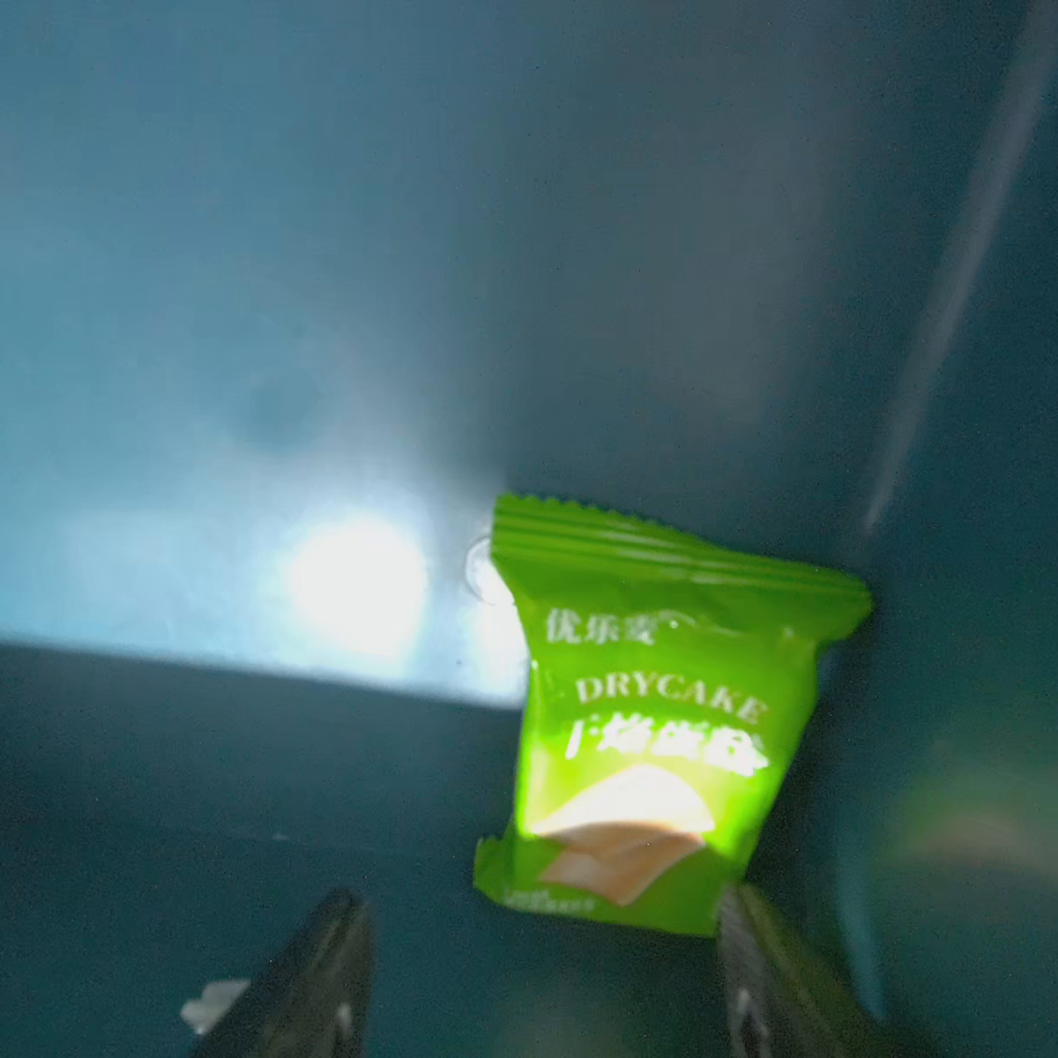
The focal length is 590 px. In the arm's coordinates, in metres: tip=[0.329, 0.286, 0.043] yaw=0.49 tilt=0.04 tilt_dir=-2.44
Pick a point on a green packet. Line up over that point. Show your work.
Green packet: pixel (675, 633)
Going straight down, the gripper lands at: (582, 828)
Gap right in the image ≈ 0.013 m
Gap up in the image ≈ 0.036 m
Image right, in the arm's axes = (cos(yaw), sin(yaw)) = (cos(0.49), sin(0.49)) = (0.882, 0.471)
Image up, in the arm's axes = (-sin(yaw), cos(yaw)) = (-0.471, 0.882)
Move = gap right × image right + gap up × image up = 0.013 × (0.882, 0.471) + 0.036 × (-0.471, 0.882) = (-0.005, 0.038) m
Goal = tip + move = (0.329, 0.286) + (-0.005, 0.038) = (0.324, 0.324) m
Distance to move = √((-0.005)² + 0.038²) = 0.038 m
Lined up to begin with (within 0.02 m)? 0.038 ≥ 0.02, so no
